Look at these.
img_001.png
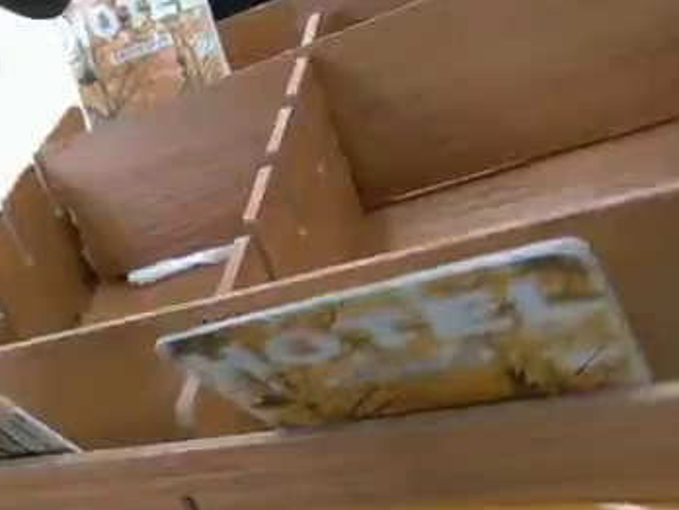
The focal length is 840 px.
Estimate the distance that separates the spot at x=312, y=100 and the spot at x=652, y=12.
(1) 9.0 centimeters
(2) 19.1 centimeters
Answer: 1
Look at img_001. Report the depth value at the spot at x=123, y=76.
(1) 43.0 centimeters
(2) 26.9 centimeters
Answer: 2
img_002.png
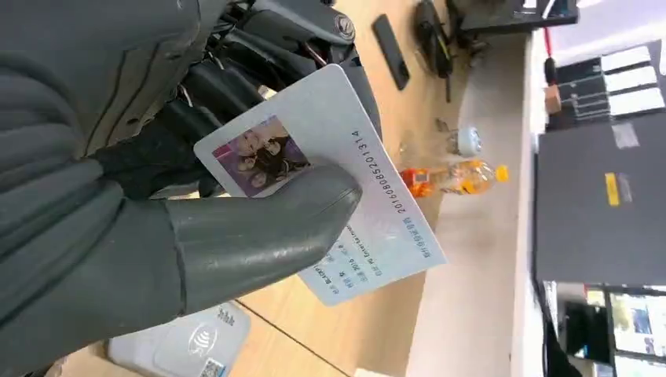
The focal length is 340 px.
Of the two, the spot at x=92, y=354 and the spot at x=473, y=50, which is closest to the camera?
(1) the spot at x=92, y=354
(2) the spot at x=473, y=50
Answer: 1
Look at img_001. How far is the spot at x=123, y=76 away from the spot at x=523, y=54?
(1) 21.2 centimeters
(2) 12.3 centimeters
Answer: 2
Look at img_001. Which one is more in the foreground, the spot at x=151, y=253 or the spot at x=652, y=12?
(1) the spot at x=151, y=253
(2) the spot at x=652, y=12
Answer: 2
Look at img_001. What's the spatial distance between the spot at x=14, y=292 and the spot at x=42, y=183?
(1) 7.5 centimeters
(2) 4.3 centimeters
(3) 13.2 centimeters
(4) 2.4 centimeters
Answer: 2
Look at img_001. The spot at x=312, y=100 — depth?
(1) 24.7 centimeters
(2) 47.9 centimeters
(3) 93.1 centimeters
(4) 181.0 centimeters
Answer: 1
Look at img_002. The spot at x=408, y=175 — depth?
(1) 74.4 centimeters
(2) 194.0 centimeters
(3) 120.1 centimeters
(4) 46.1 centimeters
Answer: 1
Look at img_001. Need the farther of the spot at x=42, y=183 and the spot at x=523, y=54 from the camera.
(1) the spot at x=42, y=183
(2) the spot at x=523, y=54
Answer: 1
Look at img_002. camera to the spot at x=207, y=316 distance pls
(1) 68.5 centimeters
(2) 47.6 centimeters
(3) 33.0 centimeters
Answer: 3
